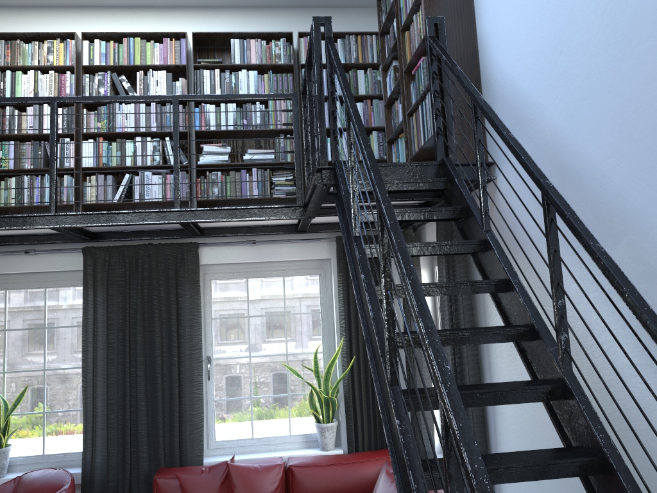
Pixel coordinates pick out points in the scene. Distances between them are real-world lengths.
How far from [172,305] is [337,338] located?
141 centimetres

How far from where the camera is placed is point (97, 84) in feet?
15.4

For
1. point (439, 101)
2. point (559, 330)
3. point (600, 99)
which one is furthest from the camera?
point (439, 101)

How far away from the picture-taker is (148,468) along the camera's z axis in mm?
4478

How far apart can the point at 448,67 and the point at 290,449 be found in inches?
137

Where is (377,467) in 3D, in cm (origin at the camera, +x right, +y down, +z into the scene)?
(38, 187, 436)

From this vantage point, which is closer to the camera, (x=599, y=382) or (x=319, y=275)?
(x=599, y=382)

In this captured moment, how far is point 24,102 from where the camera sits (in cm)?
394

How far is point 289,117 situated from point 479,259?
8.94 ft

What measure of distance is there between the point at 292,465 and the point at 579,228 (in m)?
3.38

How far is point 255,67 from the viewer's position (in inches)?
192

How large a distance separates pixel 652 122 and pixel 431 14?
5.55ft

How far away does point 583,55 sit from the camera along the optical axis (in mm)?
2152

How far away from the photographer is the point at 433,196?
11.8 ft

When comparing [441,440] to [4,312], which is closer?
[441,440]

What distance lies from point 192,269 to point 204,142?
112 cm

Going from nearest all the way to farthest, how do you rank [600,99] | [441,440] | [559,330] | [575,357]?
1. [441,440]
2. [559,330]
3. [600,99]
4. [575,357]

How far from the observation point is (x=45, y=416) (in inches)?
184

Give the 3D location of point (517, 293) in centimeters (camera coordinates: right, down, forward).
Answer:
(70, 26, 211)

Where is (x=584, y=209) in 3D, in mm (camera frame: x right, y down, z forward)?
(984, -54, 2188)

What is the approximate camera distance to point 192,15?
5.13 m

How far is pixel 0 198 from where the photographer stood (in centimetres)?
459

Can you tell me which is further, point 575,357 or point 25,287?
point 25,287
